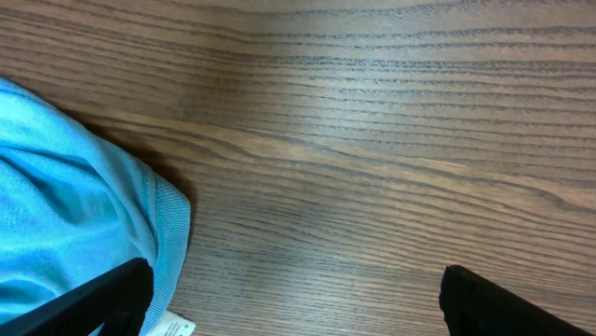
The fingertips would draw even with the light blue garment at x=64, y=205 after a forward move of 7 centimetres.
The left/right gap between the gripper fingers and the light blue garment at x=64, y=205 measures 13 centimetres to the left.
